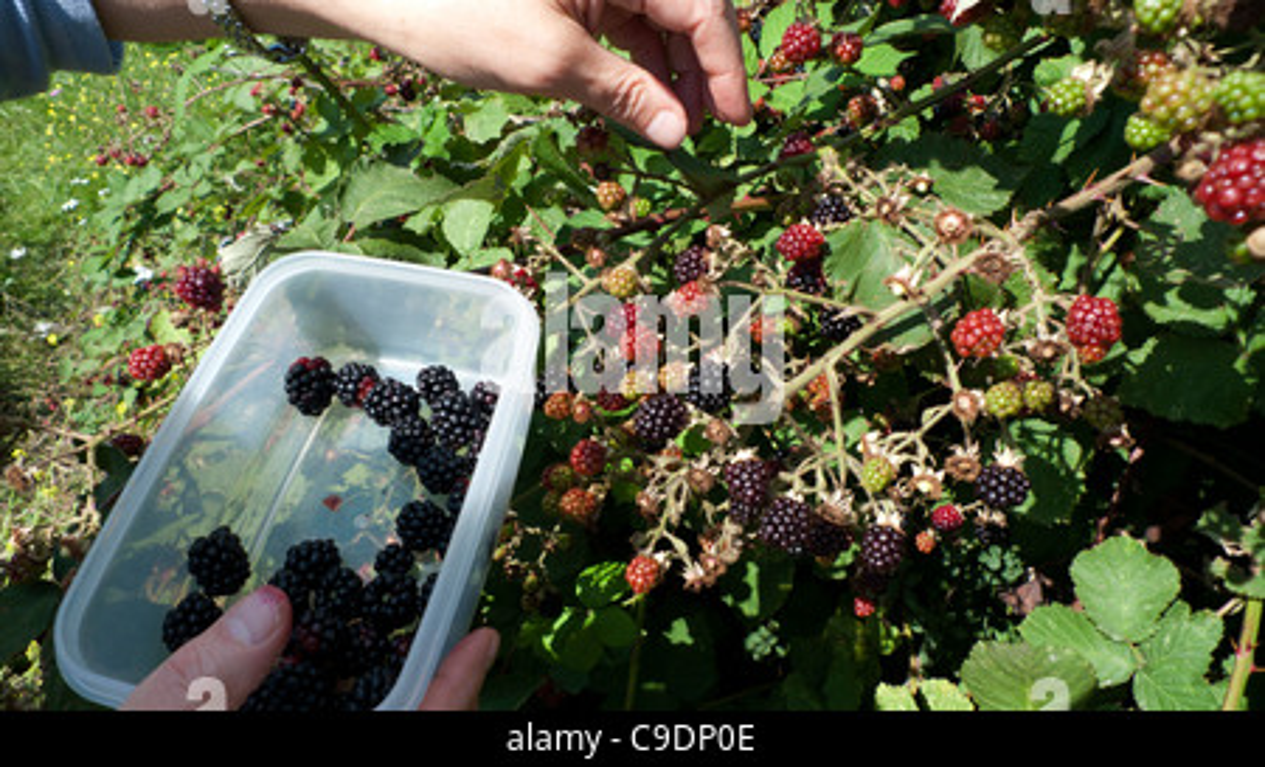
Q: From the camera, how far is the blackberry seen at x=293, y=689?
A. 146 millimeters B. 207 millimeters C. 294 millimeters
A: C
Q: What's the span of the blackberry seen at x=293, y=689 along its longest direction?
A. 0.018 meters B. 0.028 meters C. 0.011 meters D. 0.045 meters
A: B
